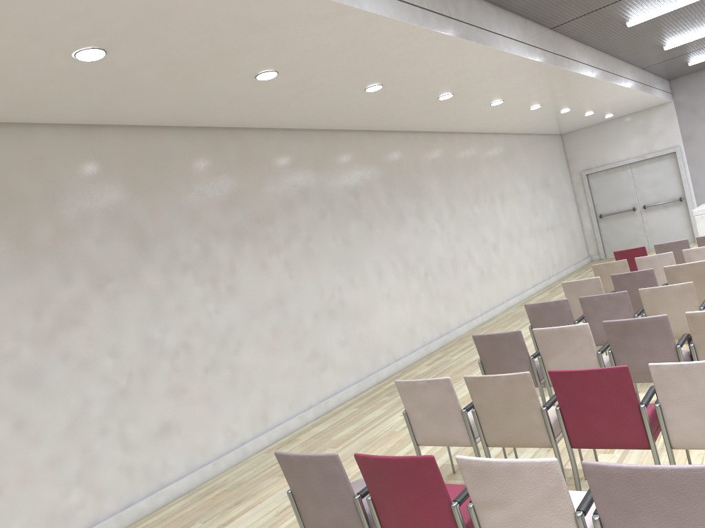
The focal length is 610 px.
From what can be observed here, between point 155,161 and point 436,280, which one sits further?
point 436,280

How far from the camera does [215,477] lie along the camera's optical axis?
5907mm

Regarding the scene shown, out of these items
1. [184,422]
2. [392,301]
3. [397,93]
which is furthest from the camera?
[392,301]

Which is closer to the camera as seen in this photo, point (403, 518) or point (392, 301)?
point (403, 518)

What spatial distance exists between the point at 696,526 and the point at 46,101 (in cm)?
489

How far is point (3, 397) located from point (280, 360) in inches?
116

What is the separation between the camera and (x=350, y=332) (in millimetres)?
8020

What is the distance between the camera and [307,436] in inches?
257

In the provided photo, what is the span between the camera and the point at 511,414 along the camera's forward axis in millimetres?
3799

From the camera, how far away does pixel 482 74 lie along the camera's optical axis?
726cm

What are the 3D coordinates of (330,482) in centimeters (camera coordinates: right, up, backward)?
(-11, -110, -308)

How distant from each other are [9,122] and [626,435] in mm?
5120

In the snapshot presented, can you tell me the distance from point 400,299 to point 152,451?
14.8 feet

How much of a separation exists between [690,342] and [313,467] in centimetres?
319

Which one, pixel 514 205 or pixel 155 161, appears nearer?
pixel 155 161

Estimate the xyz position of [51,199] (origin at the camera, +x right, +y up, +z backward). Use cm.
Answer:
(-256, 56, -520)

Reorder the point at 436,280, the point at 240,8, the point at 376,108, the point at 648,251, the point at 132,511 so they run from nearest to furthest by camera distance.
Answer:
the point at 240,8, the point at 132,511, the point at 376,108, the point at 436,280, the point at 648,251

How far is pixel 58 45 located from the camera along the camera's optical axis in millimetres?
3775

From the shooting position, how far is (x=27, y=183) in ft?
16.6

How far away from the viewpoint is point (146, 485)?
543 centimetres

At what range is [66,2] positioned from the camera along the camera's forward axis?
3285 mm

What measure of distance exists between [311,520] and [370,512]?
34 centimetres

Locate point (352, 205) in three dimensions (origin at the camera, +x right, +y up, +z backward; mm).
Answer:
(-5, 821, -8531)
